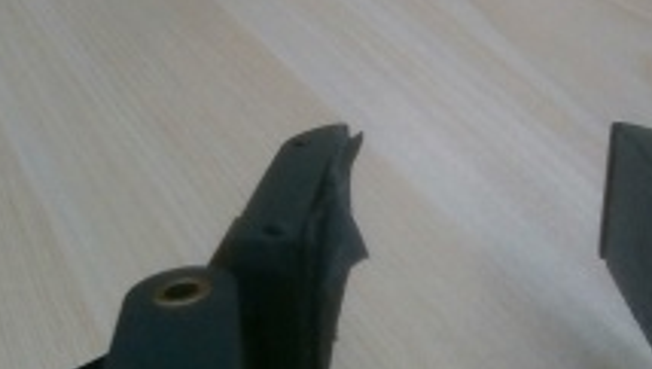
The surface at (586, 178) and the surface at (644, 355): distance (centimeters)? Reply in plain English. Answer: Around 4.1 centimeters, point to point.
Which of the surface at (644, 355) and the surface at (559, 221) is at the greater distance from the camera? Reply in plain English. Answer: The more distant is the surface at (559, 221).
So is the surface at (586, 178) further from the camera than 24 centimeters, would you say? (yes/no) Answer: no
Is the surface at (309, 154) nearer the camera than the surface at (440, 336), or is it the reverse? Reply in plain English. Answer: The surface at (309, 154).
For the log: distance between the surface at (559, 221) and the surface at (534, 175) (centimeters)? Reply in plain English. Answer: That's roughly 1.3 centimeters.
